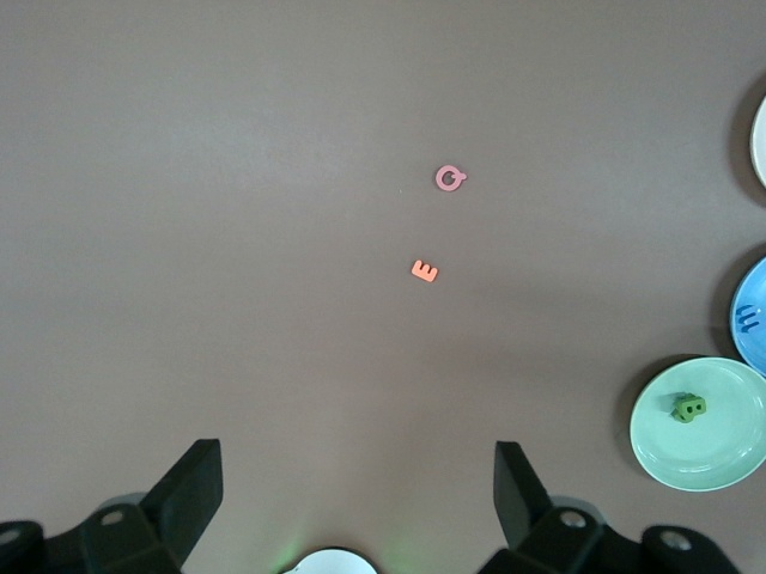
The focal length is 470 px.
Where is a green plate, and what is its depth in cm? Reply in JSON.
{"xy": [709, 453], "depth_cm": 66.2}
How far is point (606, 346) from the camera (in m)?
0.645
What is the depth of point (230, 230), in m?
0.639
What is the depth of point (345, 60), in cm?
59.5
